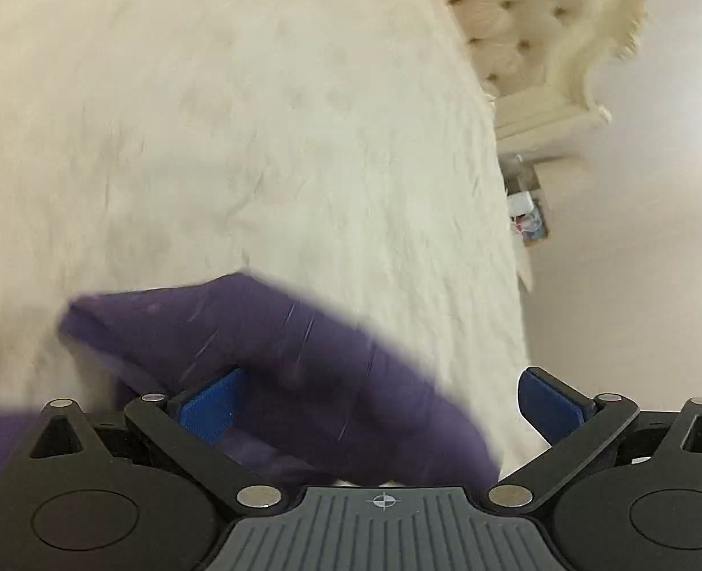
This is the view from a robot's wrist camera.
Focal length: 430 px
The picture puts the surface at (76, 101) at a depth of 9 in.
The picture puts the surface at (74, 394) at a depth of 8 in.
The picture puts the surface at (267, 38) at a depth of 16 in.
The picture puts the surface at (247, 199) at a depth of 14 in.
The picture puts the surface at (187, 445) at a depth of 3 in.
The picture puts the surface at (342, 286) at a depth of 17 in.
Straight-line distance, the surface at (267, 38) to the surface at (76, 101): 11 in.
